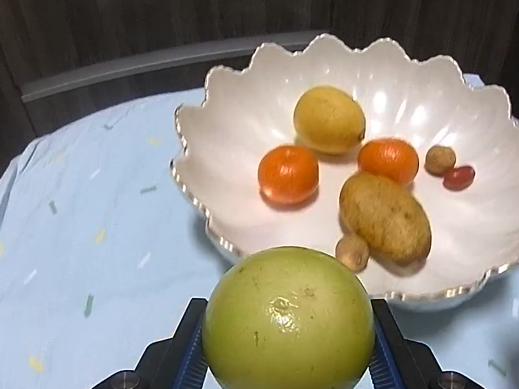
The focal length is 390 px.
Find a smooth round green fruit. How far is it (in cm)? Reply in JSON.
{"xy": [290, 337], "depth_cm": 8.3}
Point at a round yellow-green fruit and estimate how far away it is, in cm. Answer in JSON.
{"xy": [328, 120], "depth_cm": 29.5}
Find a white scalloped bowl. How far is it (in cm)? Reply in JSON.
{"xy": [487, 231], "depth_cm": 26.2}
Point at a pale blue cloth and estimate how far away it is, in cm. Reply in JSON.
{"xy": [89, 252], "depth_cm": 26.7}
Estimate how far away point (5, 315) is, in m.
0.221
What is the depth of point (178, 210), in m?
0.298
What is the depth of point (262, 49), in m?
0.339
